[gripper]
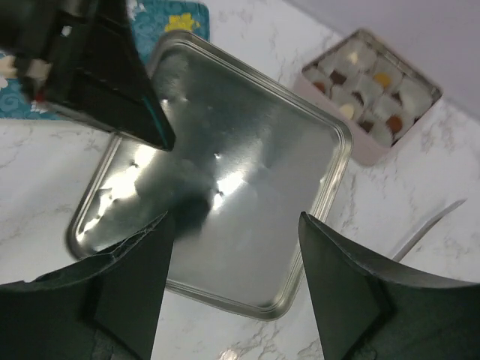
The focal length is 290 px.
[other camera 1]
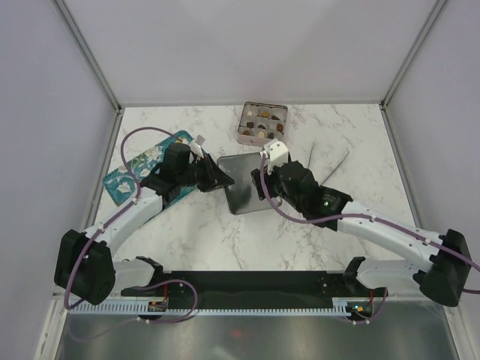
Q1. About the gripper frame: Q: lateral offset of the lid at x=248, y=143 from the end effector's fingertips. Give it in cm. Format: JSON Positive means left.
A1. {"left_cm": -1.0}

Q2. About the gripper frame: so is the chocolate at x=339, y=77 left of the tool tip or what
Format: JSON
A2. {"answer": false}

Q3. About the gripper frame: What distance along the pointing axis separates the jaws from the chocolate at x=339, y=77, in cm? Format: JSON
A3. {"answer_cm": 36.7}

